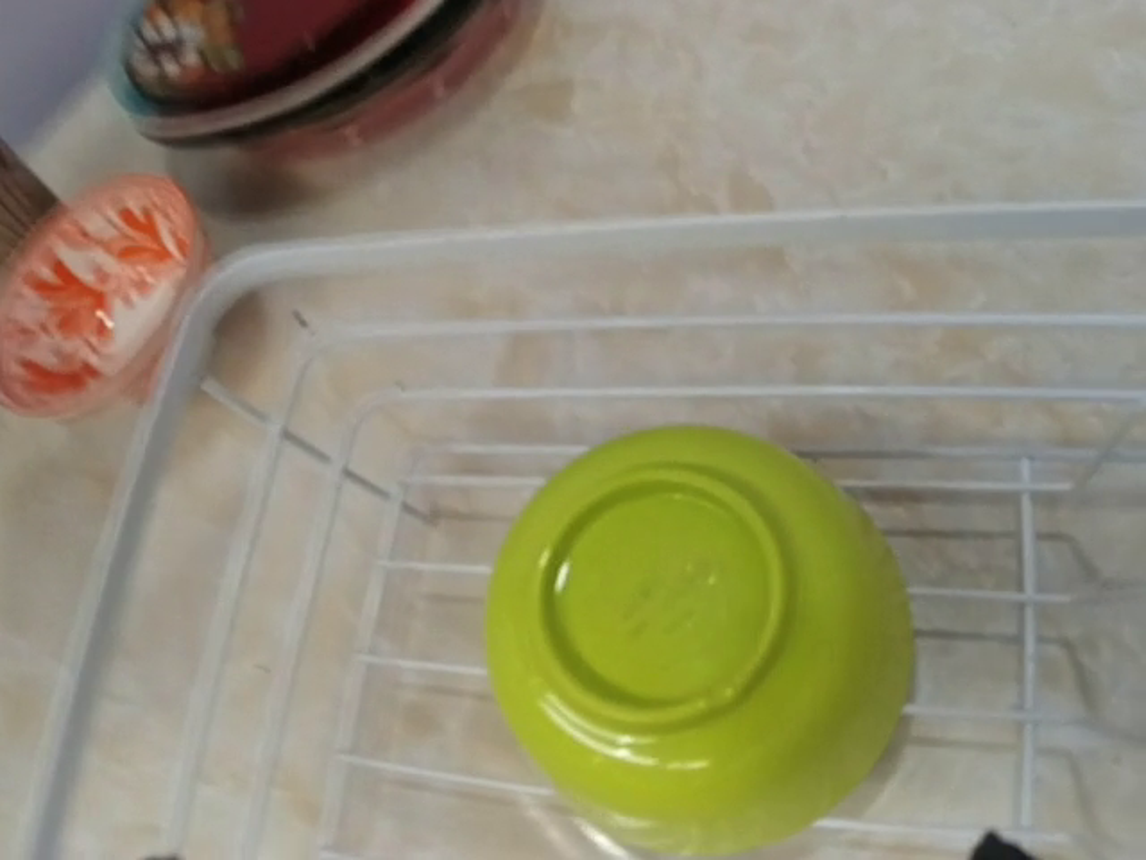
Tell me the width of the lime-green bowl at pixel (699,622) in the real world. [metres]
Answer:
0.096
Now find how far the red flowered plate at pixel (101,278) is from the lime-green bowl at pixel (699,622). [metres]
Answer:
0.330
The red flowered plate at pixel (101,278) — depth? [metres]
Answer:
0.390
